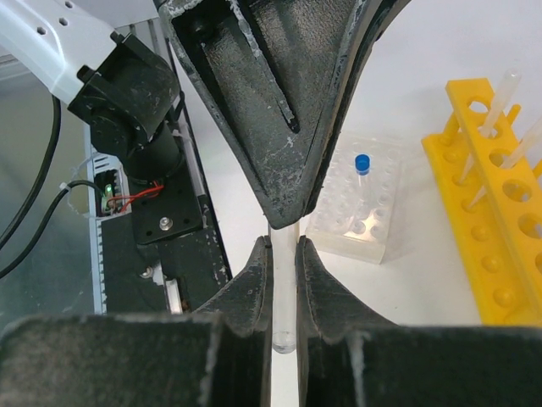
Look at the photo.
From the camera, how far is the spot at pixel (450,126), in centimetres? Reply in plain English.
Maybe 38 cm.
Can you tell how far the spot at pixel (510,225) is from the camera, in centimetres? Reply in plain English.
It's roughly 26 cm from the lens.
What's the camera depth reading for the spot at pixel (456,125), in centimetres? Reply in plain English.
About 38 cm.
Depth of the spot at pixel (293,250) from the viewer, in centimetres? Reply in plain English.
13 cm from the camera.
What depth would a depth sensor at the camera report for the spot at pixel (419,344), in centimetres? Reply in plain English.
Roughly 3 cm.
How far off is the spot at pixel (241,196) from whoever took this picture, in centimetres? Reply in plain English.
About 41 cm.
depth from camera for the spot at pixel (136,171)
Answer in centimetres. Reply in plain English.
Looks like 40 cm.
